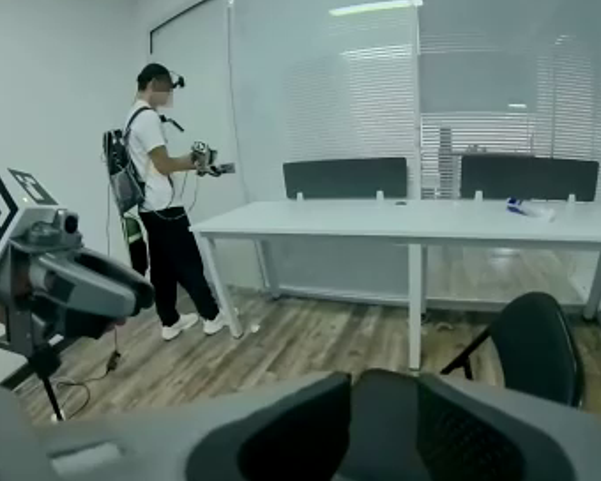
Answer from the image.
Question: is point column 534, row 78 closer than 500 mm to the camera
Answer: No.

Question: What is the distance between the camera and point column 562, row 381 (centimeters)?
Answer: 20.8 cm.

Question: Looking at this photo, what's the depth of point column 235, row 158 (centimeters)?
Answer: 192.8 cm.

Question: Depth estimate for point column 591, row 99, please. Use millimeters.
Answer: 746 mm.

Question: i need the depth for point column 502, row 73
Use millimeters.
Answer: 969 mm.

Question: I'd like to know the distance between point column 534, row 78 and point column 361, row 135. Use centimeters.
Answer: 101.1 cm.

